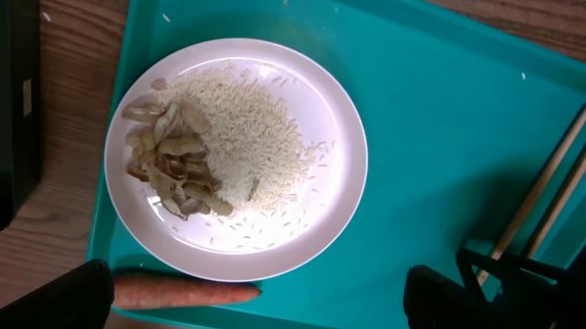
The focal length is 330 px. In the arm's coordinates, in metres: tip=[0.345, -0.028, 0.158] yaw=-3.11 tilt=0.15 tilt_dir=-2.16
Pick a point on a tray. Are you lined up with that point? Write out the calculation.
Tray: at (468, 98)
Where the gripper would land: (240, 139)
Offset right in the image ≈ 0.174 m
Offset up in the image ≈ 0.026 m
Image right, in the arm's axes = (cos(yaw), sin(yaw)) = (cos(-3.11), sin(-3.11)) = (-1.000, -0.032)
Image up, in the arm's axes = (-sin(yaw), cos(yaw)) = (0.032, -1.000)
Move = offset right × image right + offset up × image up = 0.174 × (-1.000, -0.032) + 0.026 × (0.032, -1.000) = (-0.173, -0.032) m
Goal = tip + move = (0.345, -0.028) + (-0.173, -0.032) = (0.172, -0.060) m
Length of the move = √((-0.173)² + (-0.032)²) = 0.176 m
Lined up (within 0.02 m)? 0.176 ≥ 0.02, so no
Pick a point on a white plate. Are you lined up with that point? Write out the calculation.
White plate: at (255, 251)
Where the gripper would land: (240, 139)
Offset right in the image ≈ 0.011 m
Offset up in the image ≈ -0.101 m
Image right, in the arm's axes = (cos(yaw), sin(yaw)) = (cos(-3.11), sin(-3.11)) = (-1.000, -0.032)
Image up, in the arm's axes = (-sin(yaw), cos(yaw)) = (0.032, -1.000)
Move = offset right × image right + offset up × image up = 0.011 × (-1.000, -0.032) + (-0.101) × (0.032, -1.000) = (-0.014, 0.101) m
Goal = tip + move = (0.345, -0.028) + (-0.014, 0.101) = (0.331, 0.073) m
Length of the move = √((-0.014)² + 0.101²) = 0.102 m
Lined up (within 0.02 m)? 0.102 ≥ 0.02, so no
